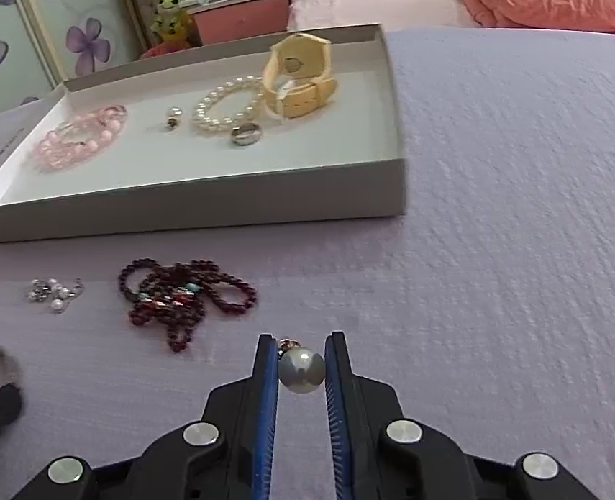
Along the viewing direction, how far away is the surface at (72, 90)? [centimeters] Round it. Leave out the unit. 39
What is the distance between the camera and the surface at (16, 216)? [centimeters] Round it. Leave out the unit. 24
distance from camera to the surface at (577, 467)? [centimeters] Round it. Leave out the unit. 12
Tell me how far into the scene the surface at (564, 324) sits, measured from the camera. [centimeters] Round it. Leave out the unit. 16
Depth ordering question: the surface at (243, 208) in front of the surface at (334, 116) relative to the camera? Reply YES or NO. YES.
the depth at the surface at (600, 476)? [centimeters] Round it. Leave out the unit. 12
